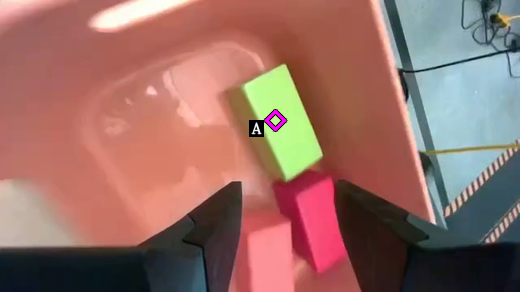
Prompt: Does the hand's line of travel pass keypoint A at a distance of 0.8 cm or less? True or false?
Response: False

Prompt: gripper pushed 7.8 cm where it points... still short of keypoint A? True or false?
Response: False

